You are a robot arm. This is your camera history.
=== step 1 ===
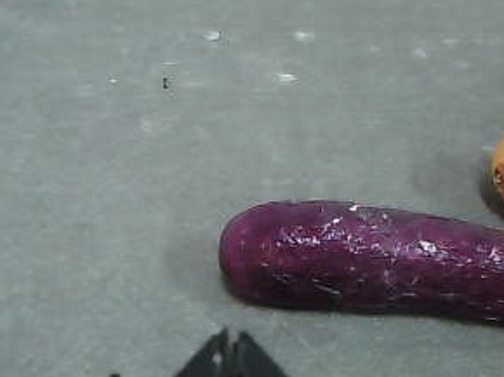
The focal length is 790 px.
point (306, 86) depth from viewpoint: 497 millimetres
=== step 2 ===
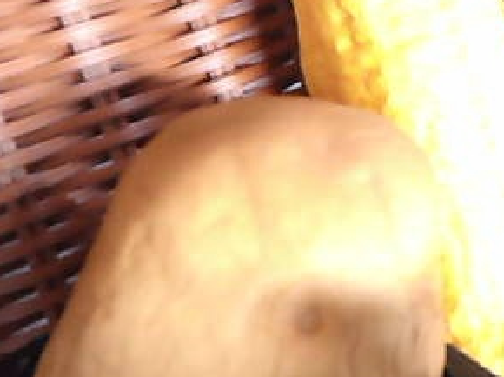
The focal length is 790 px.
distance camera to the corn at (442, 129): 158 millimetres
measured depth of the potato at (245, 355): 97 millimetres
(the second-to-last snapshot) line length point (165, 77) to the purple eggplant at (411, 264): 252 millimetres
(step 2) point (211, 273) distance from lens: 97 millimetres
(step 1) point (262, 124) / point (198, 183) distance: 74 millimetres
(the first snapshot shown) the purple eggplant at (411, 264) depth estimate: 297 millimetres
